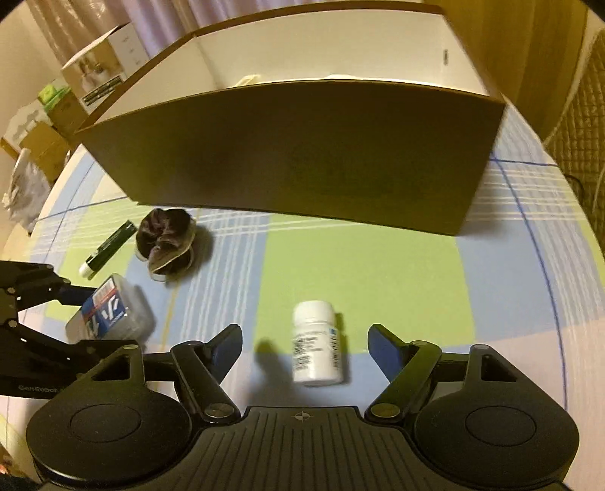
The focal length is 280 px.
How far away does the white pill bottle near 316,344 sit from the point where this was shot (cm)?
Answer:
14.0
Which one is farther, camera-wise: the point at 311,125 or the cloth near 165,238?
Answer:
cloth near 165,238
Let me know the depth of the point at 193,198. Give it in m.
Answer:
0.246
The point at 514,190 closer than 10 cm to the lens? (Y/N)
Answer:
N
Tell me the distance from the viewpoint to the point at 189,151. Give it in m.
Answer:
0.186
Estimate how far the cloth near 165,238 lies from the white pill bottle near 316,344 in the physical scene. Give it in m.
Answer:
0.143
